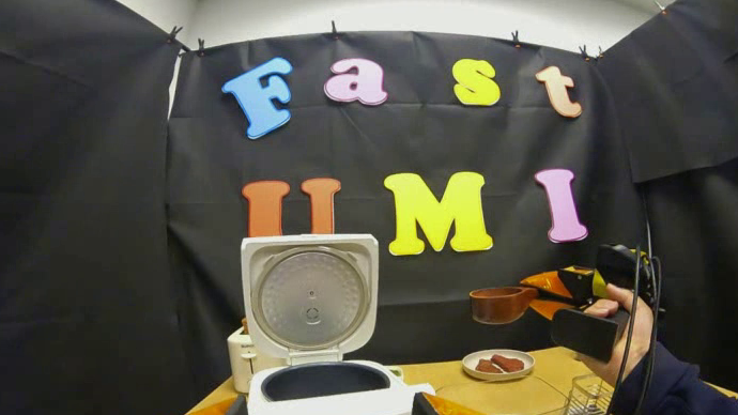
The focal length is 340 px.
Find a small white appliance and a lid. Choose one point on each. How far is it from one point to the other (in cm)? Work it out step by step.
Small white appliance: pixel (328, 404), depth ≈ 32.0 cm
Lid: pixel (310, 274), depth ≈ 54.1 cm
Difference in the image plane ≈ 14.2 cm
Depth difference = 54.1 − 32.0 = 22.1 cm
Total distance = √(difference in the image plane² + depth difference²) = √(14.2² + 22.1²) = 26.3 cm
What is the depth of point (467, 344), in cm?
95.3
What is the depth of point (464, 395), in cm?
59.8
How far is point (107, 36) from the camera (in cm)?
64.2
